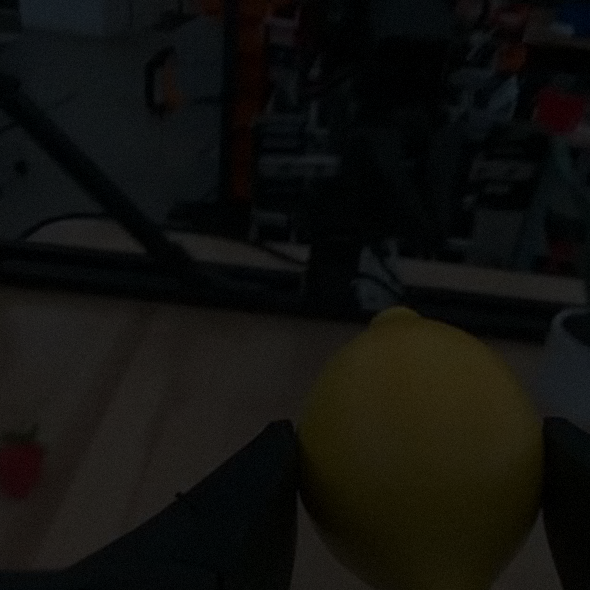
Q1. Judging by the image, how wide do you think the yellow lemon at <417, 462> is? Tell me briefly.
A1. About 0.042 metres.

